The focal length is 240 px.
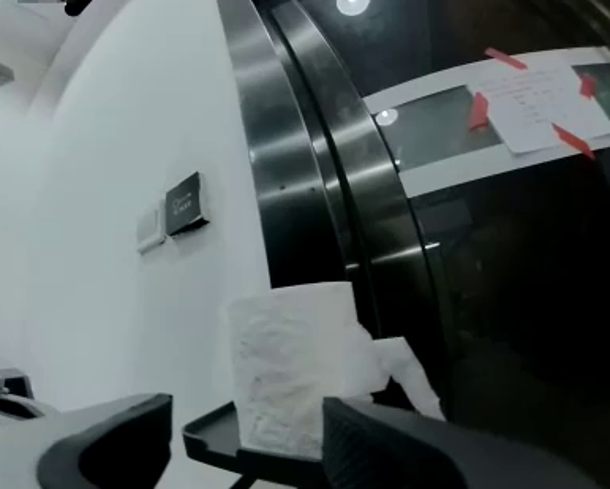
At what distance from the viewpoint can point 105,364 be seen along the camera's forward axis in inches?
14.88

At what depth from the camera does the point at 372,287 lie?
404 mm

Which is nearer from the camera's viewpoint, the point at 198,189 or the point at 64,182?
the point at 198,189

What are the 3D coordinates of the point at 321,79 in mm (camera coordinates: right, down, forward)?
(55, -391, 537)

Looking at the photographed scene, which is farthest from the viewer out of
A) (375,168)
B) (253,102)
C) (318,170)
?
(375,168)

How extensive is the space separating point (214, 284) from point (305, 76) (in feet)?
1.797

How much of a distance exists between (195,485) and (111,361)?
0.325 m

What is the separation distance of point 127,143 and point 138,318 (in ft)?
1.584

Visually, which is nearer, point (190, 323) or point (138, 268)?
point (190, 323)

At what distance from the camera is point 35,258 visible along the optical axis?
74.1 centimetres

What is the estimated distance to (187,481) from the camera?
237 mm

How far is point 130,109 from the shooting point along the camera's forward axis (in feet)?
1.846

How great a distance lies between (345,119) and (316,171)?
0.321m

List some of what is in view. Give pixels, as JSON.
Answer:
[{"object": "toilet paper roll", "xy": [296, 367]}]

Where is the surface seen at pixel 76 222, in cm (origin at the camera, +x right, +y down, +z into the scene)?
(-73.6, -10.3, 56.4)

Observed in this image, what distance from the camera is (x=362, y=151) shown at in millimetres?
465

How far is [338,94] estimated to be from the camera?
51.3 cm

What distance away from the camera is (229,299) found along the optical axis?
300mm
